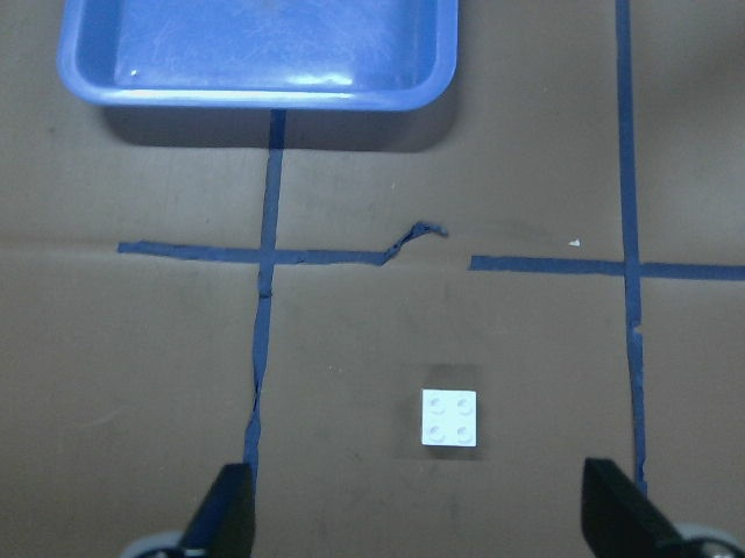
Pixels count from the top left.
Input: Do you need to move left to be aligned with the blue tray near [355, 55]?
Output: yes
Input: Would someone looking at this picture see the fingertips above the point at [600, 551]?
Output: yes
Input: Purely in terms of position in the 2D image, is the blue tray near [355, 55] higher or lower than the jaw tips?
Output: higher
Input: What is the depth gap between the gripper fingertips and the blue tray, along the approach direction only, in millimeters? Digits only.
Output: 244
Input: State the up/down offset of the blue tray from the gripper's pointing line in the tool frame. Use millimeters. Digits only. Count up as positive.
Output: 190
